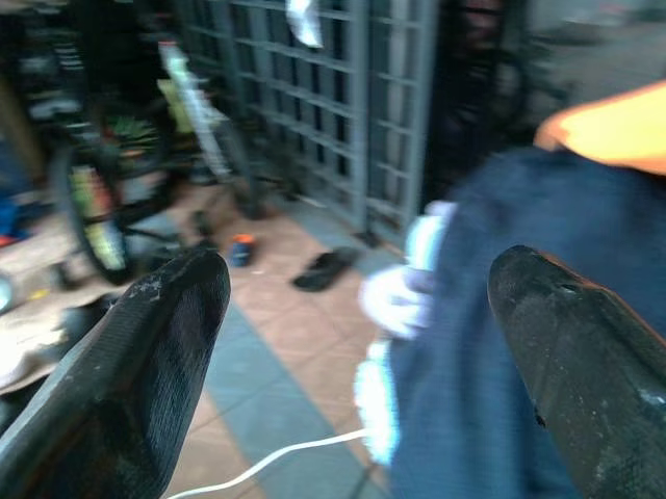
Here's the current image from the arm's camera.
the camera and the spot at (23, 359) less than 46 cm apart?
Answer: no
The spot at (71, 153) — depth, in centimetres? Leave out the unit.
Answer: 108.2
Distance of the spot at (603, 468) relative to the spot at (23, 359), in centimetres? Leave out the unit.
Answer: 128.5
The spot at (21, 311) nearer to the lens than the spot at (603, 468)?
Answer: no
What is the depth value of the spot at (543, 220), in centimetres? Leave out the unit.
Answer: 21.6
How much more distant than the spot at (283, 430) is the spot at (92, 167), in centimetres? Leave out the unit.
Answer: 30.6
